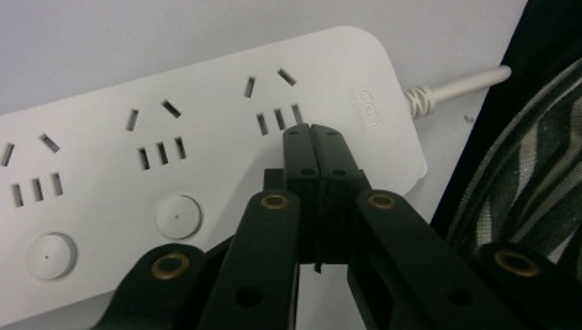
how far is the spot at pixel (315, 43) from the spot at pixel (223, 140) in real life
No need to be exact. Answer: 5 cm
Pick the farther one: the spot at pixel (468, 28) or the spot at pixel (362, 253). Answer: the spot at pixel (468, 28)
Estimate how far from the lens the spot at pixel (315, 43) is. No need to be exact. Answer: 12 cm
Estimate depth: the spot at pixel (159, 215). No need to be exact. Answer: 10 cm
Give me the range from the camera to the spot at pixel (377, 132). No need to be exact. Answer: 11 cm
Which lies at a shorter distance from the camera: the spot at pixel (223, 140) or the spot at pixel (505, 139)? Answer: the spot at pixel (223, 140)
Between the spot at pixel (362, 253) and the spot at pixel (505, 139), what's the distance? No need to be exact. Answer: 17 cm
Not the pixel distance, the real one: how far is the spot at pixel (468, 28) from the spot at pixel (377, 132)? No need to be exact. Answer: 9 cm
